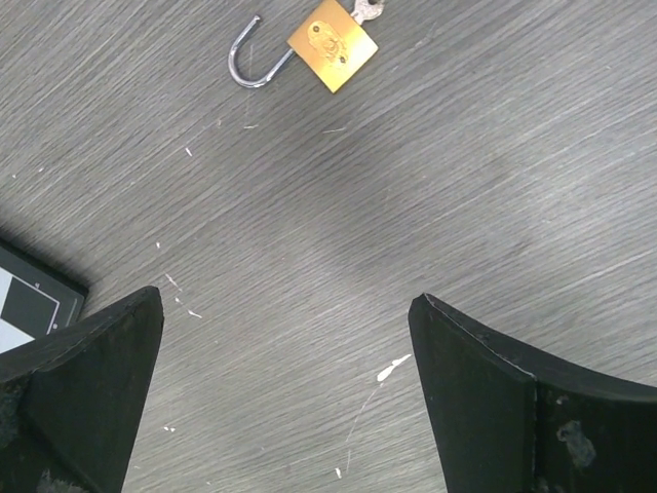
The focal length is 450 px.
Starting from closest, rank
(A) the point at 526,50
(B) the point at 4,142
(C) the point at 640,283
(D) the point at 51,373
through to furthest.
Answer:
(D) the point at 51,373 < (A) the point at 526,50 < (C) the point at 640,283 < (B) the point at 4,142

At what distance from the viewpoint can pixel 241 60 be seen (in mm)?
239

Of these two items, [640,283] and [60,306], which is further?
[60,306]

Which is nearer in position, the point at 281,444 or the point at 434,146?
the point at 434,146

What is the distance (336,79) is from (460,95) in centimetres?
6.4

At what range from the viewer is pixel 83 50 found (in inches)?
9.74

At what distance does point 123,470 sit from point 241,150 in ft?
0.596

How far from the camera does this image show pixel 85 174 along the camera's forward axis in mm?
268

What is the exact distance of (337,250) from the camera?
0.261 metres

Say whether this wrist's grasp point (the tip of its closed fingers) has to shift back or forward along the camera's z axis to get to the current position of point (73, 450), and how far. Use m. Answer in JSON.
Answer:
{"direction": "back", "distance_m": 0.065}

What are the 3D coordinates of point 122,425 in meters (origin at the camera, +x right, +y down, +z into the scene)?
(-0.053, 0.046, 0.110)

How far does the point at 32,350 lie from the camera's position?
0.086 meters

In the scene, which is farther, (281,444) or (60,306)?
(281,444)

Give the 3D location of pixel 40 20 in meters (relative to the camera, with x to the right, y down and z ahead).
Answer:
(-0.169, -0.133, 0.246)

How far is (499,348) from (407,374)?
0.190m

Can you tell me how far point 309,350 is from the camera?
0.280 meters

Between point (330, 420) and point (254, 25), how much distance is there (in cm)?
24.3

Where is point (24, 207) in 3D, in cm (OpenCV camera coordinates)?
(-20.3, -2.6, 27.9)

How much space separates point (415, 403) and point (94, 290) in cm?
22.2

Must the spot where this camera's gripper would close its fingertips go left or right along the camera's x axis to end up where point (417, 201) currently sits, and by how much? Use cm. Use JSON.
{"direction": "right", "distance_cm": 6.3}

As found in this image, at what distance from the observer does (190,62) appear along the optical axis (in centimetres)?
24.3

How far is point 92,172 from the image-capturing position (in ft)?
0.874

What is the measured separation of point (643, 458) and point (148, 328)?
4.65 inches

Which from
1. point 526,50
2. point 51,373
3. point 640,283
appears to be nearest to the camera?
point 51,373

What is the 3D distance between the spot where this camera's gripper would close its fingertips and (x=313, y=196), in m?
0.115

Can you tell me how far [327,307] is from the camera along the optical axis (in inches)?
10.67

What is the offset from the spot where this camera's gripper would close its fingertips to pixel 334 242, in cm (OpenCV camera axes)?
(1.8, -1.9, 11.1)
